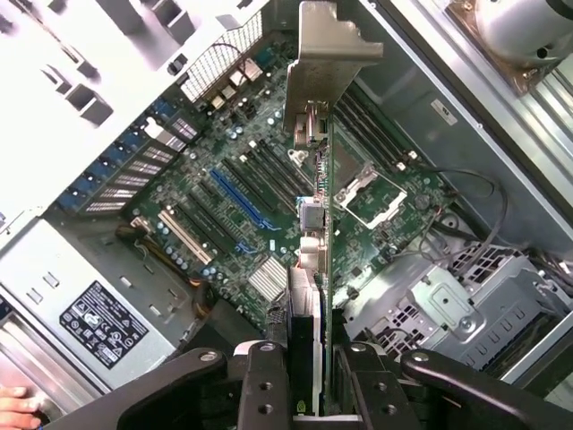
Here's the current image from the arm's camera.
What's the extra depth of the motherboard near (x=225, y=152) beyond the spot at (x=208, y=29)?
about 15.3 centimetres
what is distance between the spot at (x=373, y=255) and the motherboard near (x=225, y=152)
about 23.1 centimetres
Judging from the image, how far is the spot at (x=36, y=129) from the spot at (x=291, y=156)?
about 33.4 centimetres
